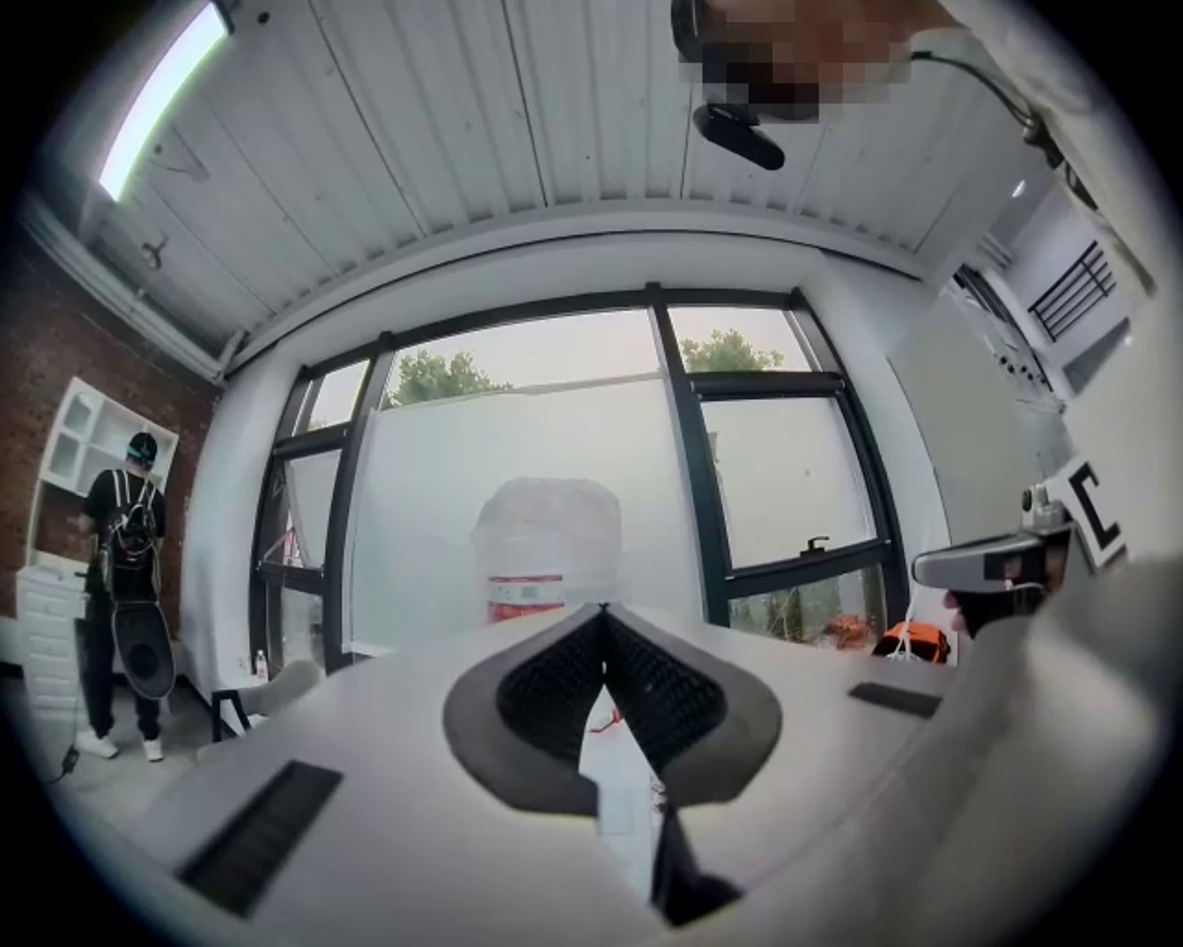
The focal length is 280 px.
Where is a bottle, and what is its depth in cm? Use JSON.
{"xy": [549, 546], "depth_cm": 41.1}
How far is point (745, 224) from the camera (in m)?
1.102
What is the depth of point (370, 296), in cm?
123.4
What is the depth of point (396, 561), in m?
1.075
